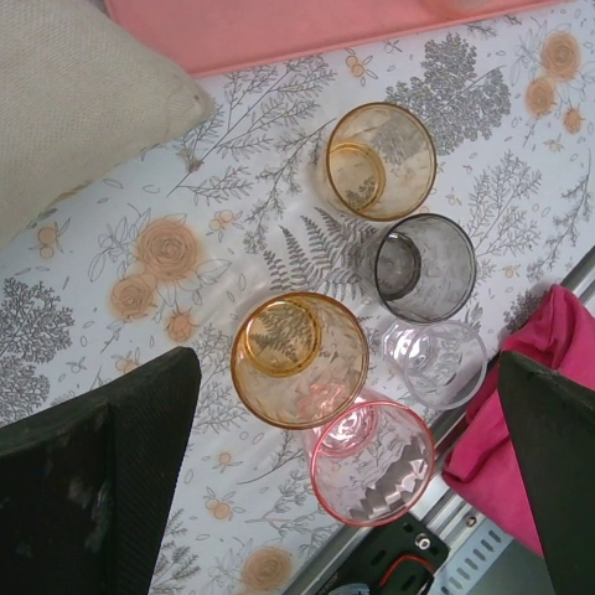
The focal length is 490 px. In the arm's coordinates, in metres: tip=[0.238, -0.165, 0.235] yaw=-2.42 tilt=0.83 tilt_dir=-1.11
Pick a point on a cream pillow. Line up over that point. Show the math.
Cream pillow: at (58, 98)
Where the gripper would land: (271, 301)
Error right in the picture ~ -0.110 m
Error up in the picture ~ 0.108 m
Picture right, in the arm's axes = (cos(yaw), sin(yaw)) = (cos(-2.42), sin(-2.42)) = (-0.751, -0.661)
Picture up, in the arm's axes = (-sin(yaw), cos(yaw)) = (0.661, -0.751)
Move = error right * picture right + error up * picture up = -0.110 * (-0.751, -0.661) + 0.108 * (0.661, -0.751) = (0.154, -0.008) m
Target = tip + move = (0.238, -0.165) + (0.154, -0.008) = (0.392, -0.173) m
Length of the move = sqrt(0.154**2 + (-0.008)**2) = 0.154 m
Lined up already (within 0.02 m)? 0.154 >= 0.02, so no
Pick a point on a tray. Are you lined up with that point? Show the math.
Tray: at (207, 36)
Where the gripper would land: (271, 301)
Error right in the picture ~ -0.043 m
Error up in the picture ~ 0.187 m
Picture right, in the arm's axes = (cos(yaw), sin(yaw)) = (cos(-2.42), sin(-2.42)) = (-0.751, -0.661)
Picture up, in the arm's axes = (-sin(yaw), cos(yaw)) = (0.661, -0.751)
Move = error right * picture right + error up * picture up = -0.043 * (-0.751, -0.661) + 0.187 * (0.661, -0.751) = (0.156, -0.112) m
Target = tip + move = (0.238, -0.165) + (0.156, -0.112) = (0.394, -0.277) m
Length of the move = sqrt(0.156**2 + (-0.112)**2) = 0.192 m
Lined up (within 0.02 m)? 0.192 >= 0.02, so no
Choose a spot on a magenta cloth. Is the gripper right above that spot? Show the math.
Magenta cloth: at (563, 337)
Where the gripper would land: (271, 301)
Error right in the picture ~ 0.233 m
Error up in the picture ~ -0.033 m
Picture right, in the arm's axes = (cos(yaw), sin(yaw)) = (cos(-2.42), sin(-2.42)) = (-0.751, -0.661)
Picture up, in the arm's axes = (-sin(yaw), cos(yaw)) = (0.661, -0.751)
Move = error right * picture right + error up * picture up = 0.233 * (-0.751, -0.661) + (-0.033) * (0.661, -0.751) = (-0.197, -0.129) m
Target = tip + move = (0.238, -0.165) + (-0.197, -0.129) = (0.041, -0.294) m
Length of the move = sqrt((-0.197)**2 + (-0.129)**2) = 0.235 m
Lined up (within 0.02 m)? 0.235 >= 0.02, so no
